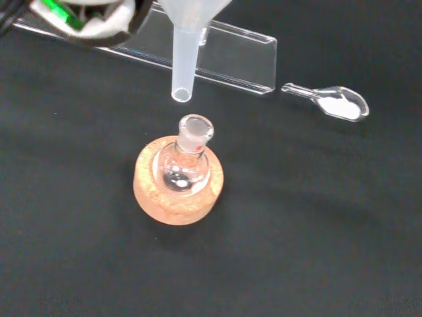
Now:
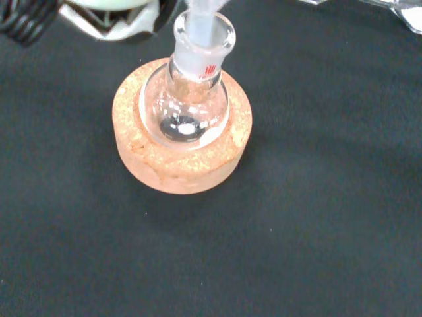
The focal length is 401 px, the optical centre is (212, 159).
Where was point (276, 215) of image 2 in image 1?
[239, 238]
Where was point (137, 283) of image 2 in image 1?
[153, 283]
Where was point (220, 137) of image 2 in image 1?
[204, 188]
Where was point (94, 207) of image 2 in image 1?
[122, 234]
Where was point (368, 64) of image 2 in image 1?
[296, 137]
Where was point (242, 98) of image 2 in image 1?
[216, 163]
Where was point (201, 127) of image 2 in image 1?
[191, 182]
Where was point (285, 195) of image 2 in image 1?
[244, 225]
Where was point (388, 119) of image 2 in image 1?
[309, 175]
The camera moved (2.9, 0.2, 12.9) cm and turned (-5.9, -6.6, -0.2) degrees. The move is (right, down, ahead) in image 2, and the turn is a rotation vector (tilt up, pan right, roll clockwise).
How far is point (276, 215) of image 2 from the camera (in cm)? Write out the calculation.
In image 1: (239, 238)
Lens distortion: small
Without the rotation = (239, 238) rotated by (5.9, 6.6, 0.2) degrees = (285, 197)
Parallax in y = 197 - 215 = -18 px
Pixels from centre = 197 - 159 = 38 px
Depth = (focal length * move down - pixels from centre * move ahead) / parallax = (401 * 0.2 - 38 * 12.9) / (-18) = (80.2 - 490.2) / (-18) = -410 / (-18) = 22.8 cm
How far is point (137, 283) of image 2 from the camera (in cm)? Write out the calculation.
In image 1: (153, 283)
Lens distortion: small
Without the rotation = (153, 283) rotated by (5.9, 6.6, 0.2) degrees = (200, 238)
Parallax in x = 200 - 137 = 63 px
Pixels from centre = 200 - 212 = -12 px
Depth = (focal length * move right - pixels from centre * move ahead) / parallax = (401 * 2.9 - (-12) * 12.9) / 63 = (1162.9 - (-154.8)) / 63 = 1317.7 / 63 = 20.9 cm
